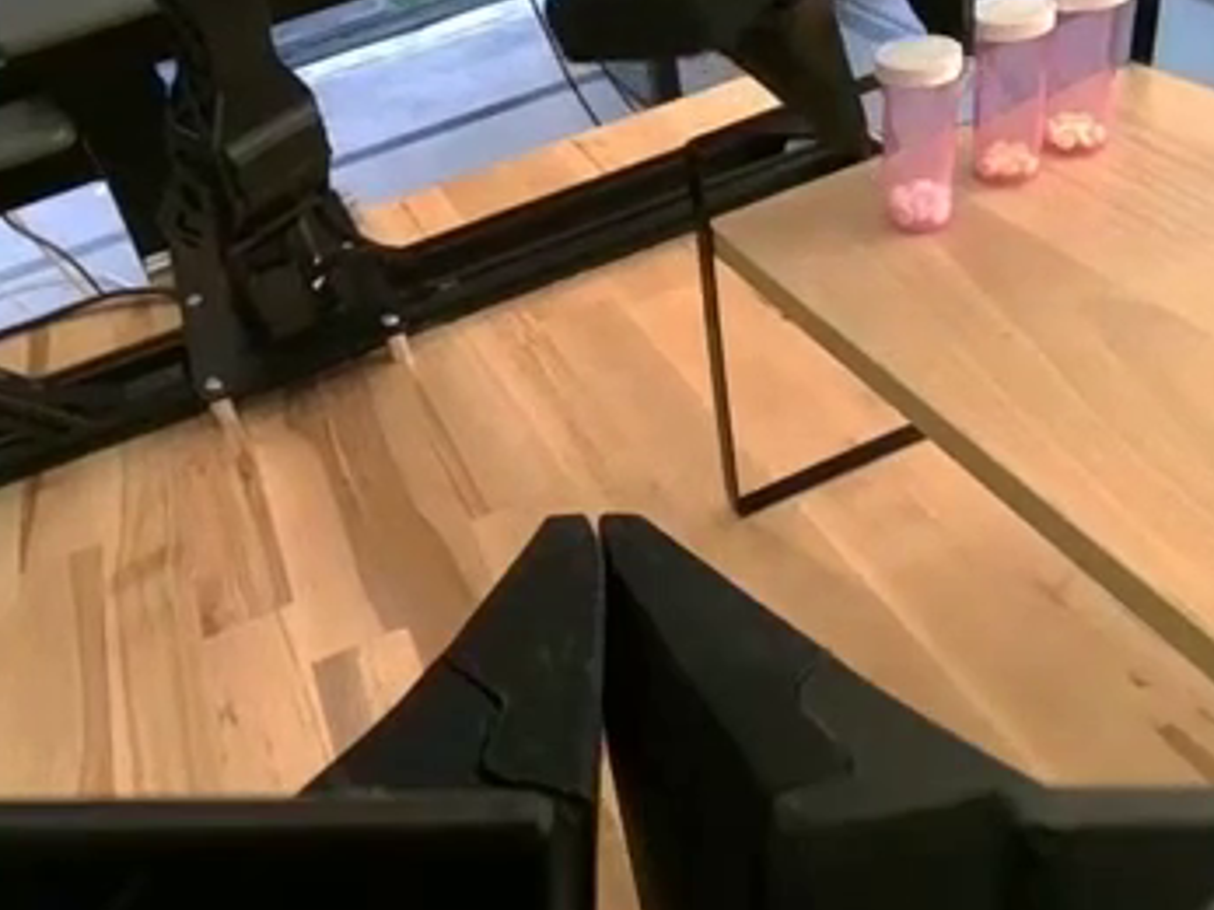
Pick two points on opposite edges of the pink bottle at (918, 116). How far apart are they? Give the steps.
Physical span ≈ 6.4 cm
Edges: (918, 40), (918, 232)
Span in pixels = 232 - 40 = 192 px
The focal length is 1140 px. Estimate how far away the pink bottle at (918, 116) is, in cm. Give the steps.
Distance = focal length * physical span / span in pixels = 1140 * 6.4 / 192 = 38.0 cm
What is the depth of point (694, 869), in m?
0.073
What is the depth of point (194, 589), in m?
0.536
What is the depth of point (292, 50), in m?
3.700
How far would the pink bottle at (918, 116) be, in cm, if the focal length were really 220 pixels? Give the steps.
Distance = focal length * physical span / span in pixels = 220 * 6.4 / 192 = 7.3 cm
